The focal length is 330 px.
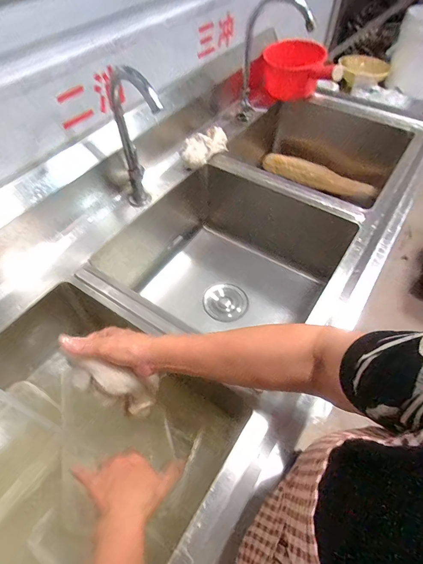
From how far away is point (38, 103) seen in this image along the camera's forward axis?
21.65 inches

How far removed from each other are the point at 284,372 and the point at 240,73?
2.757 ft

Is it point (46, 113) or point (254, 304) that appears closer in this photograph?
point (46, 113)

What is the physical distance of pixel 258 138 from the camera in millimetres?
1073

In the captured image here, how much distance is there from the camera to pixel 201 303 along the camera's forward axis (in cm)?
80.2

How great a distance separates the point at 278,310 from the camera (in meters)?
0.79

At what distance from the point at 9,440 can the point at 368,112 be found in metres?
1.23

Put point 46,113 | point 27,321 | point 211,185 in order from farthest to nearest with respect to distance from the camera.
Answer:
1. point 211,185
2. point 27,321
3. point 46,113

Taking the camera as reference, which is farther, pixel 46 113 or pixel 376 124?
pixel 376 124

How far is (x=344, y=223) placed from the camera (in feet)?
2.29

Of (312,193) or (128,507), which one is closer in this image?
(128,507)

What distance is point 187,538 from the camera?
1.237 ft

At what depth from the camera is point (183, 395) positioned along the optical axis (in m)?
0.59

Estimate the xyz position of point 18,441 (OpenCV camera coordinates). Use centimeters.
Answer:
(-34.1, 28.2, 57.6)

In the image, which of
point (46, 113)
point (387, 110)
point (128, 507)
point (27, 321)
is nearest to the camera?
point (128, 507)

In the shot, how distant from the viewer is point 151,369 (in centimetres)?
43.3

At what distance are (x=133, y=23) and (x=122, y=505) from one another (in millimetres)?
799

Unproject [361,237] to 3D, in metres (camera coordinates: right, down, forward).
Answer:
(0.298, -0.089, 0.649)

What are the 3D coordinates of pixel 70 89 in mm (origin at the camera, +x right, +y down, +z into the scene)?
(-251, -343, 582)

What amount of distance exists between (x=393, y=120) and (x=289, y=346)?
94.2 cm

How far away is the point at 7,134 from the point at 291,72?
0.99 metres

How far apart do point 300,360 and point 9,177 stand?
0.55 meters

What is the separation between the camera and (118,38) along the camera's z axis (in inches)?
24.50
